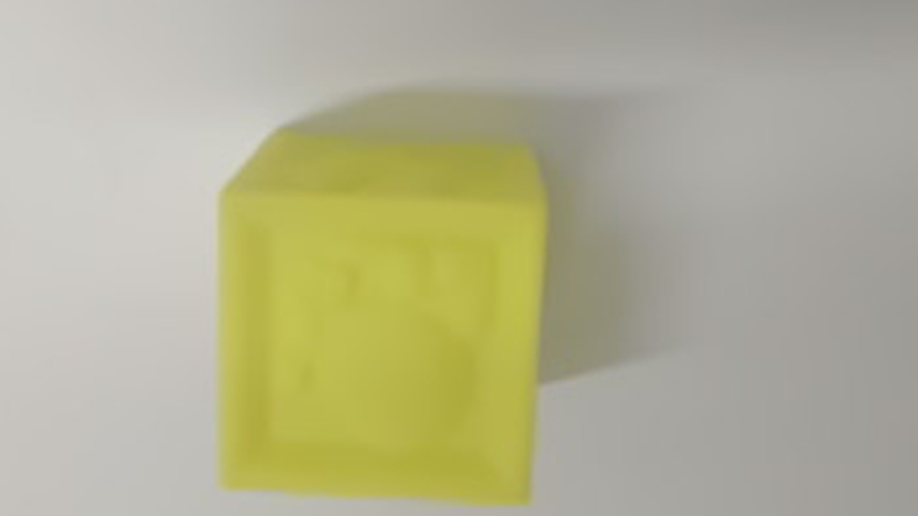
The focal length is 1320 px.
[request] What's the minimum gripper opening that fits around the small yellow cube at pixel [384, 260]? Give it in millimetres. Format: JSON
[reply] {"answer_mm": 54}
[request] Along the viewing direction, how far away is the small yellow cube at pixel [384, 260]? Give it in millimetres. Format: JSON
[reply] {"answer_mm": 224}
